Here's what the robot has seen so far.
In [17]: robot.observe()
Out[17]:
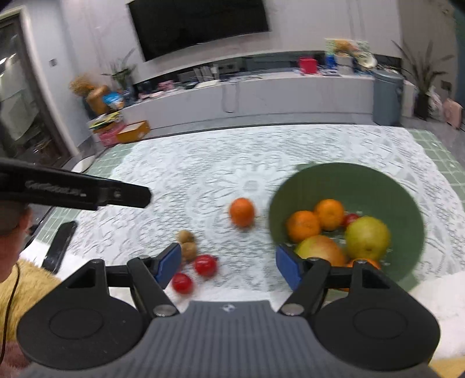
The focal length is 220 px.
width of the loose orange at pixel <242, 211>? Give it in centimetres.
approximately 4.0 centimeters

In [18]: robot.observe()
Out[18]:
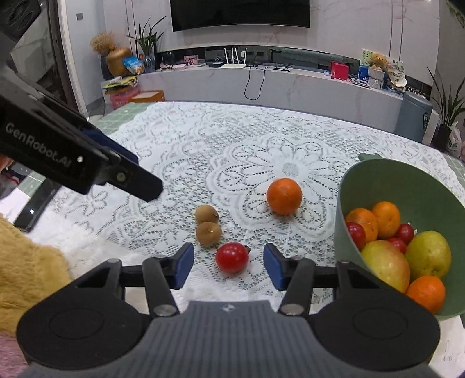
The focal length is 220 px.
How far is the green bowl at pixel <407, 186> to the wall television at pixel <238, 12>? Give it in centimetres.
approximately 183.4 centimeters

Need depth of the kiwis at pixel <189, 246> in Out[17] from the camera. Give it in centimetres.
approximately 30.8 centimeters

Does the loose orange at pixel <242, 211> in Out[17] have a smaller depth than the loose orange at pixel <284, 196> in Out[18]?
no

